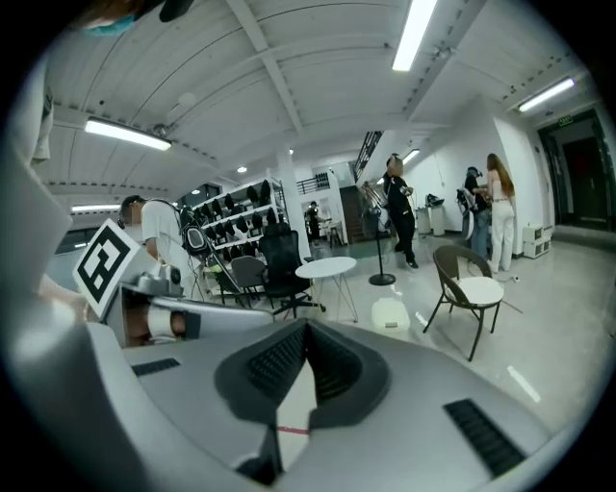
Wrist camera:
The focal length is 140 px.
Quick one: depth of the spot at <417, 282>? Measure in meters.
Roughly 1.790 meters from the viewpoint.
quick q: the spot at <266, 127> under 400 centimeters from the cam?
Yes.
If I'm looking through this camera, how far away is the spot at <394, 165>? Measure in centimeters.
About 206.9 centimeters from the camera.
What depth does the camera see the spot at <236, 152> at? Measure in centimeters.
The camera is 271.8 centimeters from the spot at <236, 152>.
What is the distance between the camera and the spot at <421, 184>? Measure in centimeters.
That's 359.4 centimeters.
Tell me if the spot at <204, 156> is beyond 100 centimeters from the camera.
Yes.
